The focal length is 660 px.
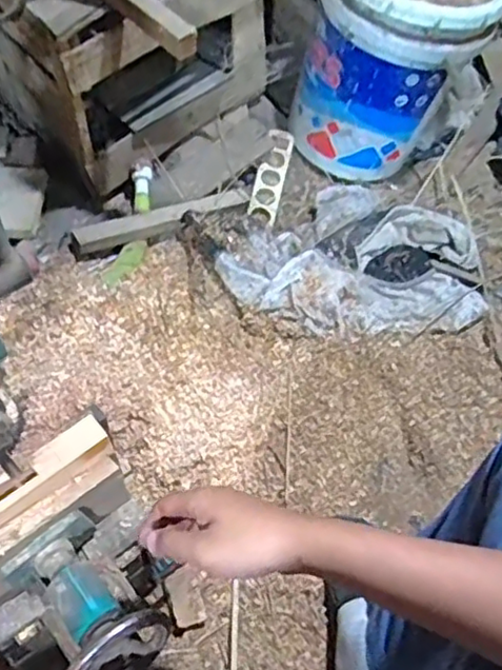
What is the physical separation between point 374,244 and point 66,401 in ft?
1.952

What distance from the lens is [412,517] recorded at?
0.998 meters

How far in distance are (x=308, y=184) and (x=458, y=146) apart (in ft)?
1.015

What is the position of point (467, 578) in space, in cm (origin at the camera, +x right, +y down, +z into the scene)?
(14.8, 16.7, 44.6)

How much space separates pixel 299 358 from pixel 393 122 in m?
0.474

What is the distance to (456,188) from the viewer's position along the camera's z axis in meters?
1.316

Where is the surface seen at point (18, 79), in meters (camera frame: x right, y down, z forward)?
(-0.445, -0.484, 1.277)

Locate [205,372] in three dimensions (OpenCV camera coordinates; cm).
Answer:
(-7.0, 5.9, 100.6)

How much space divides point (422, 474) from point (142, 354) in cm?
47.3

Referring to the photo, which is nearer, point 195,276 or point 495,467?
point 495,467

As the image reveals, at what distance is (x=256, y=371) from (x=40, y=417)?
36.9 centimetres

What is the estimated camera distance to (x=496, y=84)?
4.721 feet

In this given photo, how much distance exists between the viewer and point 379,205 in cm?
122.9

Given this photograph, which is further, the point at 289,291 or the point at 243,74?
the point at 243,74

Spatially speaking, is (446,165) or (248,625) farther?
(446,165)

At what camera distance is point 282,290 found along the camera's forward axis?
3.571 feet

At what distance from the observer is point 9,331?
1023 millimetres

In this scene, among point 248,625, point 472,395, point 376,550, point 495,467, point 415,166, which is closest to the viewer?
point 376,550

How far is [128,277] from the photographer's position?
1111mm

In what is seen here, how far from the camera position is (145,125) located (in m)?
1.222

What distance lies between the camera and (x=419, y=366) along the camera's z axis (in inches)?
43.38

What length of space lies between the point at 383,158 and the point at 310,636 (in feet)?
2.857

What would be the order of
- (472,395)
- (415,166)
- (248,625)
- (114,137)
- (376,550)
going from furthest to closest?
(415,166) > (114,137) > (472,395) > (248,625) > (376,550)
